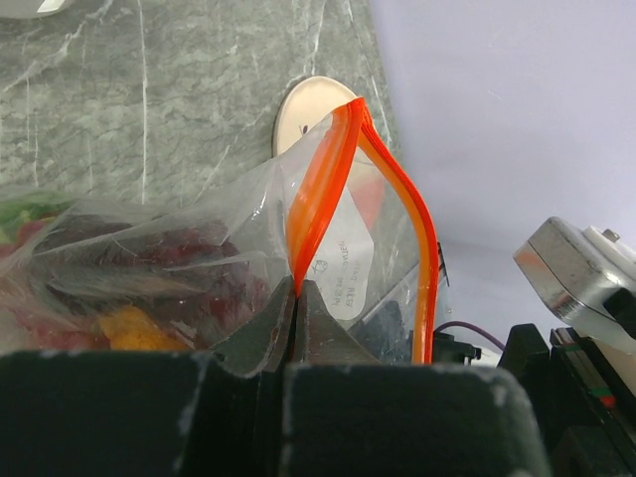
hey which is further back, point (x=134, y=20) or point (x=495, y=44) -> Point (x=495, y=44)
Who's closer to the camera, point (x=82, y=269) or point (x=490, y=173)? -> Point (x=82, y=269)
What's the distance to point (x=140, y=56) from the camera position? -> About 31.6 centimeters
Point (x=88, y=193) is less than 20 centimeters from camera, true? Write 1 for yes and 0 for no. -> 0
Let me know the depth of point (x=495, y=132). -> About 59.2 centimeters
